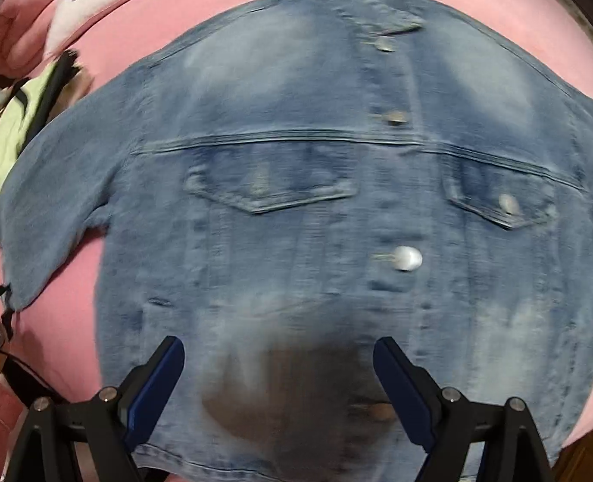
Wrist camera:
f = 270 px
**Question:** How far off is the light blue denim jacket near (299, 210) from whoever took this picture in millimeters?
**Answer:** 183 millimetres

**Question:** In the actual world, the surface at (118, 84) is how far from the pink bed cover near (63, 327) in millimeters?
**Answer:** 327 millimetres

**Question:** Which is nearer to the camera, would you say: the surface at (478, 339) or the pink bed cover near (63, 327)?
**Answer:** The surface at (478, 339)

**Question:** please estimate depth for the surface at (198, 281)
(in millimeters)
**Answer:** 188 millimetres

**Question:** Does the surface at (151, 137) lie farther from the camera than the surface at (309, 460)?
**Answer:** Yes

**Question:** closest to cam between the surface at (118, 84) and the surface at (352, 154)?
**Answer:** The surface at (352, 154)

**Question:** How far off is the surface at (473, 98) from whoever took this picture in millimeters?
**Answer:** 174 millimetres

